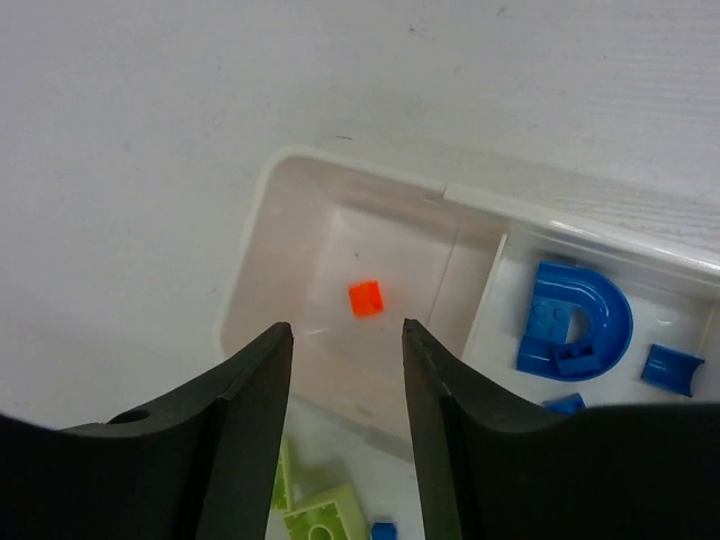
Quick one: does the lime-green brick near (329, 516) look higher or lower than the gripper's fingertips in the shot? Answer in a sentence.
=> In the shot, the lime-green brick near (329, 516) appears lower than the gripper's fingertips.
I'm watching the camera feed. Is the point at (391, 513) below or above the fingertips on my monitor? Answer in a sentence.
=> In the frame, the point at (391, 513) is below the fingertips.
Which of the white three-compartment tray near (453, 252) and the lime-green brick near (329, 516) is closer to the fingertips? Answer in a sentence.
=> The white three-compartment tray — that one's closer.
